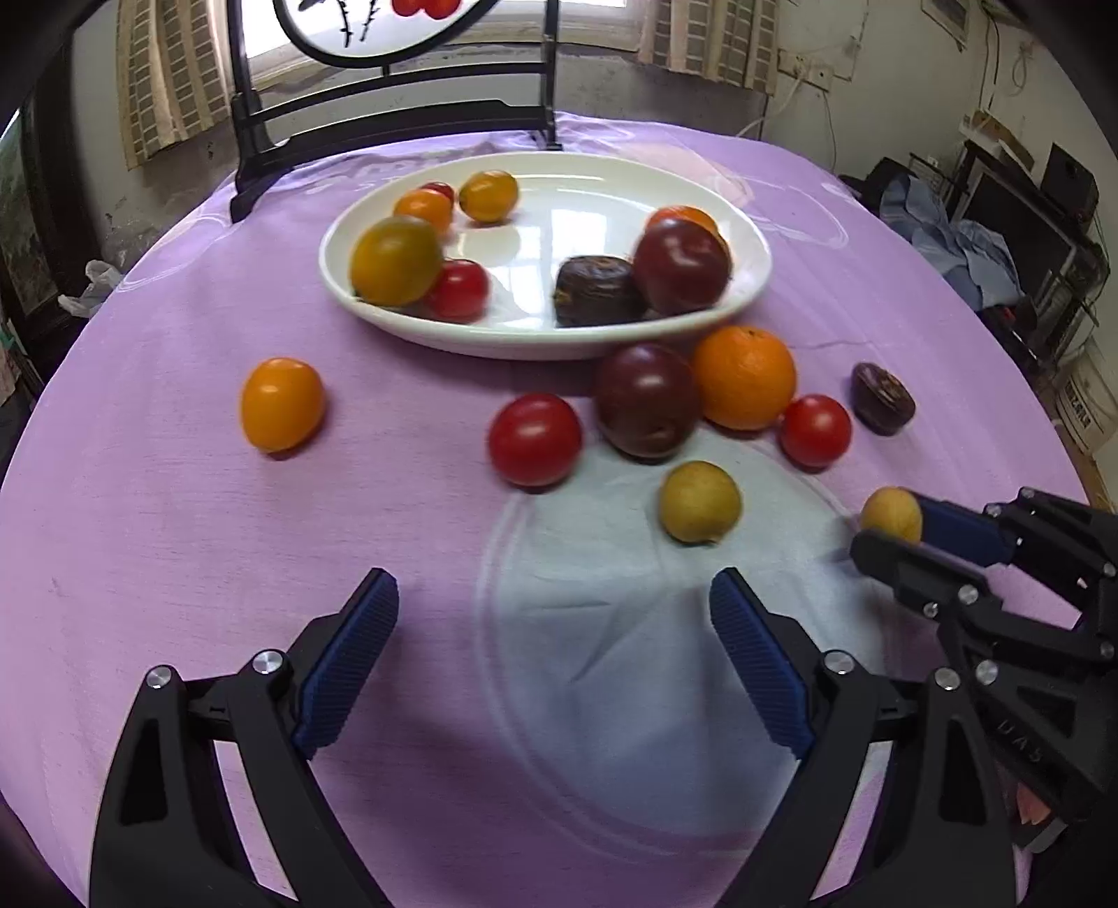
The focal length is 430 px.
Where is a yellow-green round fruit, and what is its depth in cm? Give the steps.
Location: (700, 499)
Edges: (700, 461), (700, 542)
Span in the image = 542 - 461 = 81 px
True span ≈ 2.6 cm
Depth = focal length * true span / span in the image = 430 * 2.6 / 81 = 13.8 cm
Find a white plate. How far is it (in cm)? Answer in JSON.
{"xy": [580, 203], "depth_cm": 27.1}
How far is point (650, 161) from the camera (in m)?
0.352
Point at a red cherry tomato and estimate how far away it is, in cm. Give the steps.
Location: (537, 433)
Edges: (488, 440), (582, 440)
Span in the image = 582 - 488 = 94 px
True span ≈ 3.0 cm
Depth = focal length * true span / span in the image = 430 * 3.0 / 94 = 13.7 cm
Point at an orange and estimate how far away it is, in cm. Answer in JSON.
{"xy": [743, 367], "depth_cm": 14.6}
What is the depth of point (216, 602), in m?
0.114
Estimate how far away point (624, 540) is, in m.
0.140
